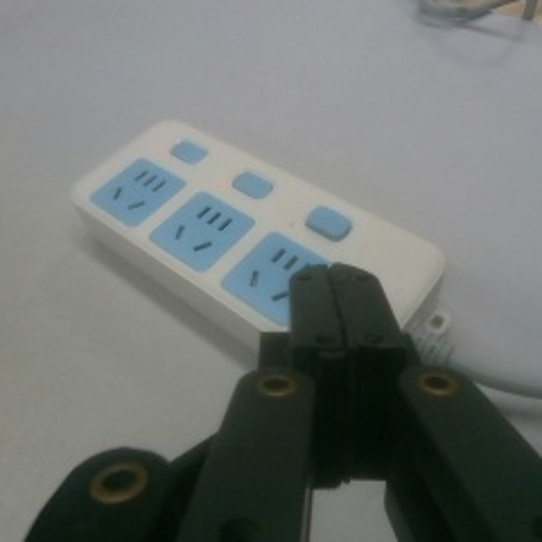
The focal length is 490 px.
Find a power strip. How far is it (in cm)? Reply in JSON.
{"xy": [204, 215], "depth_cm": 21.4}
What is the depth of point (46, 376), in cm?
20.9
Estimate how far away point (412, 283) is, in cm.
18.6
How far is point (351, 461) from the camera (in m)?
0.081
